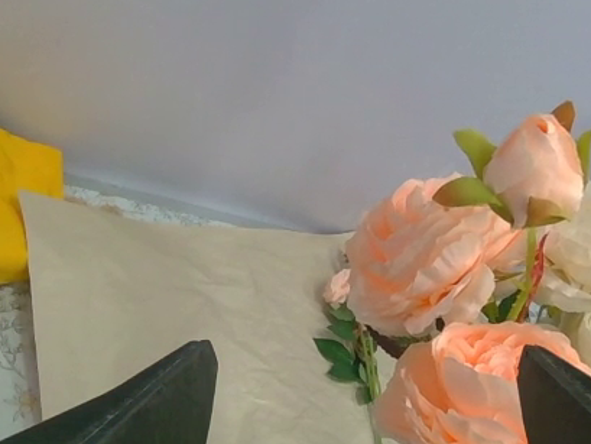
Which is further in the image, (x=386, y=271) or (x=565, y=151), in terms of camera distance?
(x=386, y=271)

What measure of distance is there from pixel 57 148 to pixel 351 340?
1.394 feet

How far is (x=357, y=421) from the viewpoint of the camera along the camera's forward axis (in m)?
0.677

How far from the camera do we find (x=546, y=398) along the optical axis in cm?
11.8

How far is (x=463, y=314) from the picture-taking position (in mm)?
182

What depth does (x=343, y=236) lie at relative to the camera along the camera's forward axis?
936 mm

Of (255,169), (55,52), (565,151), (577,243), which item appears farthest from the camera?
(255,169)

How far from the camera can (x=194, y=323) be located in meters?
0.695

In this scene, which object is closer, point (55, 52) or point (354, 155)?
point (55, 52)

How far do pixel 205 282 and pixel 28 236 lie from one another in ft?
0.651

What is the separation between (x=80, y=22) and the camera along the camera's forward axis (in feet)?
2.312

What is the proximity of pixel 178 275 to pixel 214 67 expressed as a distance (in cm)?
24.3

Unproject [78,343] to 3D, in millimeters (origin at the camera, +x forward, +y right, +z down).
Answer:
(598, -199, 114)

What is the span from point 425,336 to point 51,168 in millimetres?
668

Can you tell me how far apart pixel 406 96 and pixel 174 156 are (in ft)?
1.002

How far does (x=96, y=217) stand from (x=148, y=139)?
126 millimetres

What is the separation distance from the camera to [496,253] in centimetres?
18.3

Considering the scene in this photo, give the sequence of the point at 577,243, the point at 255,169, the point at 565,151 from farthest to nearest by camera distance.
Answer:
the point at 255,169, the point at 577,243, the point at 565,151

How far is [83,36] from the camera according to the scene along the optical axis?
28.16 inches

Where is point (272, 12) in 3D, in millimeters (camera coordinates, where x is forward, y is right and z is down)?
(716, -22, -229)

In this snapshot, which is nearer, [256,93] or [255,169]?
[256,93]

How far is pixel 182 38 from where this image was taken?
0.727 metres

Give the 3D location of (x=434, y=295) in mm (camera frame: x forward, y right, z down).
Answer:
(183, 42, 22)
